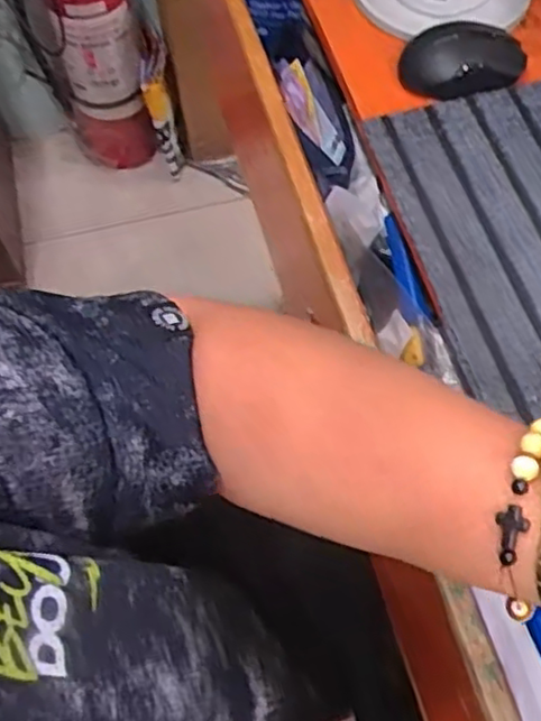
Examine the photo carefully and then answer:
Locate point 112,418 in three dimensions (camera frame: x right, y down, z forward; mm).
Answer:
(-67, 25, 331)

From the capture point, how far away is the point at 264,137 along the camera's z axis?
5.250 ft

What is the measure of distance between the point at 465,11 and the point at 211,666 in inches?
22.12

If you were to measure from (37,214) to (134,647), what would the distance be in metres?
1.60

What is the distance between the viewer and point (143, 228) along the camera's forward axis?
1.67m

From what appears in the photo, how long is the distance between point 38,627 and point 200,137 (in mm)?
1508

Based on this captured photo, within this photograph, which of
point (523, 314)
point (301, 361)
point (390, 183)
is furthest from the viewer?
point (390, 183)

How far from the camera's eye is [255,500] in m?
0.38

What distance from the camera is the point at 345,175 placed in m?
0.71

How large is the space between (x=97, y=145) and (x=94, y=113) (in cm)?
9.6

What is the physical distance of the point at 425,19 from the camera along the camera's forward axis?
65.1cm

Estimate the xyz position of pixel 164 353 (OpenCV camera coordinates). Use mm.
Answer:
(-50, -3, 368)

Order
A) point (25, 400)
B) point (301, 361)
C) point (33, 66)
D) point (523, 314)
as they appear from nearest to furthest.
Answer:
point (25, 400), point (301, 361), point (523, 314), point (33, 66)

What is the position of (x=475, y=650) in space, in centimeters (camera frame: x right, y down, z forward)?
(11.1, 15.7, 41.1)

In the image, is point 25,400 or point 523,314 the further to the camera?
point 523,314

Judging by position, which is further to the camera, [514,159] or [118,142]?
[118,142]

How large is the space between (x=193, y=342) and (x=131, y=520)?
89 millimetres

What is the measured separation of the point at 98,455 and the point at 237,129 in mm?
1401

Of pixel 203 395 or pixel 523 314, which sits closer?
pixel 203 395

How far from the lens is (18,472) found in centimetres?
29.9

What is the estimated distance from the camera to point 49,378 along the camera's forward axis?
318 mm

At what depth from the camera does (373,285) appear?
2.303 feet

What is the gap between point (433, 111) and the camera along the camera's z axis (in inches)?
23.77
